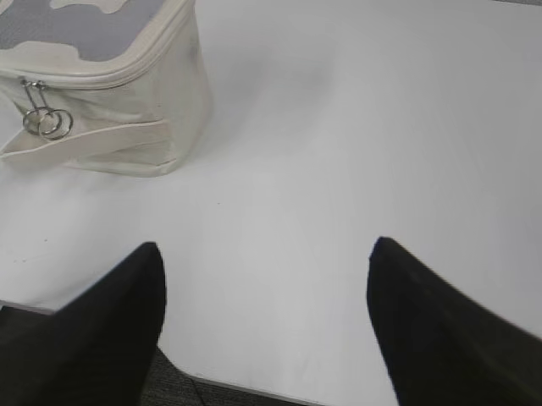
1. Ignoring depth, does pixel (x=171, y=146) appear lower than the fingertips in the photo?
No.
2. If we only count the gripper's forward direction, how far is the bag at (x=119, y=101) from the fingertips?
Looks like 0.235 m.
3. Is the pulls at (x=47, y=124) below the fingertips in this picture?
No.
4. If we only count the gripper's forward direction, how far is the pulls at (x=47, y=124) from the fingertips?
Looks like 0.253 m.
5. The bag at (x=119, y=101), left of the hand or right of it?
The answer is left.
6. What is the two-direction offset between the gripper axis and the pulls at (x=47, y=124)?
Shift 0.185 m left and 0.026 m down.
